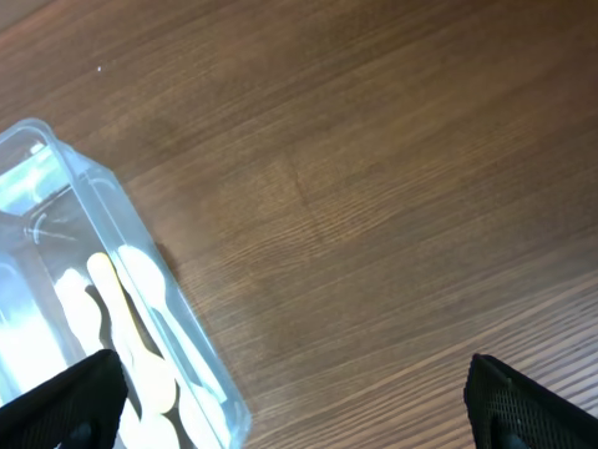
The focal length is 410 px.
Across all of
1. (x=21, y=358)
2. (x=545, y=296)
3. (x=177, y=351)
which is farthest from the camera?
(x=21, y=358)

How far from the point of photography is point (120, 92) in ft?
1.356

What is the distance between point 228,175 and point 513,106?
0.267 m

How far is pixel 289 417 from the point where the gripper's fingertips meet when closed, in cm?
28.8

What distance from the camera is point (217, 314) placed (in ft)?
1.214

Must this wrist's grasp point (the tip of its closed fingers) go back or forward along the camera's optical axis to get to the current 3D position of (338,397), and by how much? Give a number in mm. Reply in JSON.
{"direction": "forward", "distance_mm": 252}

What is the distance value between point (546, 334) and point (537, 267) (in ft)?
0.181

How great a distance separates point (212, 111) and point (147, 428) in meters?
0.301

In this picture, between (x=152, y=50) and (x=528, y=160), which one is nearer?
(x=528, y=160)

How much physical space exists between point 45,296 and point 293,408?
26.5cm

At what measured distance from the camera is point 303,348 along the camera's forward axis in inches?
14.02

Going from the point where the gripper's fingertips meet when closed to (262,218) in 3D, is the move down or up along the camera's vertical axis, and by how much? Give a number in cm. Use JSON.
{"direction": "up", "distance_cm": 4.0}

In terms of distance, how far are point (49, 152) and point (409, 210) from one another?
321 mm

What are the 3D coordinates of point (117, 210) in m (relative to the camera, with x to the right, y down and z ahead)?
(-0.168, -0.013, 0.372)

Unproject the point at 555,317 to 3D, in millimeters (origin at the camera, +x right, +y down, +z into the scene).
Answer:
(211, 77, 333)

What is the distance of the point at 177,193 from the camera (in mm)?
391

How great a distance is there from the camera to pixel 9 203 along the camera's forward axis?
1.224 ft

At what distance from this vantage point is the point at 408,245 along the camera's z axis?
1.168 ft

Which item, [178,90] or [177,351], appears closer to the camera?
[177,351]

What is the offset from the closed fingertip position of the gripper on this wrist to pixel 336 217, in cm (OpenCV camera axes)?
(3.6, -4.1, 27.2)

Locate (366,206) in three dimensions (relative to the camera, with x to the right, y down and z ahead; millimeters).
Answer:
(61, -16, 365)

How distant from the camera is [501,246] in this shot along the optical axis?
13.62 inches

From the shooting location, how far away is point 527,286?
33.9cm

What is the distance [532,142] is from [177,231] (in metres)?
0.332

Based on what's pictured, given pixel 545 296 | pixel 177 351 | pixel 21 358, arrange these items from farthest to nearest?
pixel 21 358 → pixel 177 351 → pixel 545 296

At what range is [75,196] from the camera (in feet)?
1.327

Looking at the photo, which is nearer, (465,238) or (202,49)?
(465,238)
